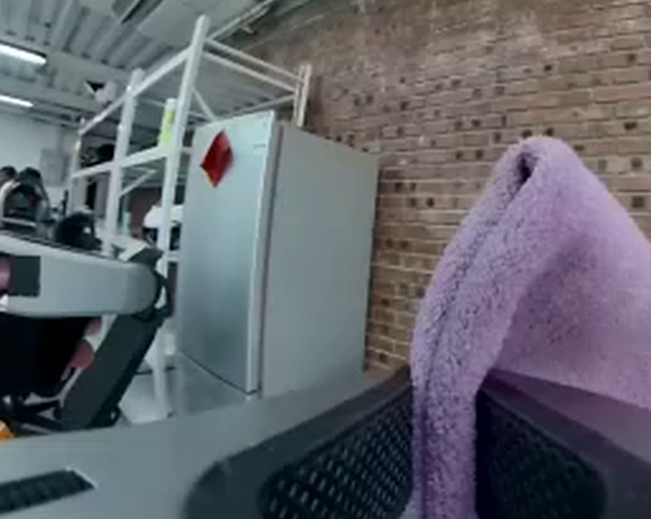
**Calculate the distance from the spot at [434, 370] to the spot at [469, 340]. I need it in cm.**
1.4 cm

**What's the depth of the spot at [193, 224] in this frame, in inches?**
55.9 in

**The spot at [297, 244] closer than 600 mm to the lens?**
no

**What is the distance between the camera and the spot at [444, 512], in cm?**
10.4 cm

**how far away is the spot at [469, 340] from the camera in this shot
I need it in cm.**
9.2 cm

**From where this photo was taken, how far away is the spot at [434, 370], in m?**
0.099 m

